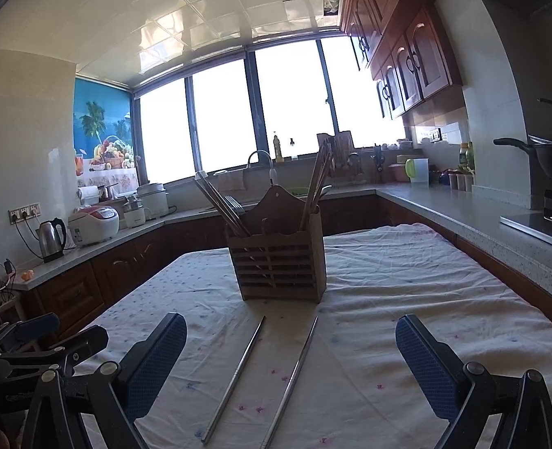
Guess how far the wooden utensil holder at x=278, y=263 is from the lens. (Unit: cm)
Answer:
approximately 38.9 centimetres
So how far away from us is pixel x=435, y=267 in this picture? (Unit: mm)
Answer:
approximately 398 millimetres
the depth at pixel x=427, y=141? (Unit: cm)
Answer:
approximately 162.1 centimetres
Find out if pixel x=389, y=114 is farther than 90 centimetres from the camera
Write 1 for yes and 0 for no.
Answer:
1
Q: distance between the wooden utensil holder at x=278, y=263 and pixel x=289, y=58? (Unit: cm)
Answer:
approximately 229.3 centimetres
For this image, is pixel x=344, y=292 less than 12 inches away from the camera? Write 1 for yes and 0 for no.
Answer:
0
